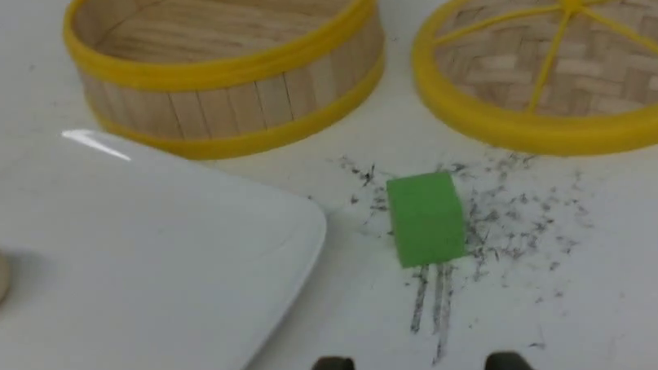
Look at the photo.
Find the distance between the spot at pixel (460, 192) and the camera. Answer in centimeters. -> Close to 42.8cm.
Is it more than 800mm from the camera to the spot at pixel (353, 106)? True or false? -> False
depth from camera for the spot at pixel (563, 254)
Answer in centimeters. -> It's roughly 37.7cm from the lens.
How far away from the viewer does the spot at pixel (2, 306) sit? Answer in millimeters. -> Its depth is about 414mm.
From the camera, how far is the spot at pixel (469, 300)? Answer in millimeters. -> About 364mm.
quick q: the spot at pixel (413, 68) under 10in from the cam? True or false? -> False
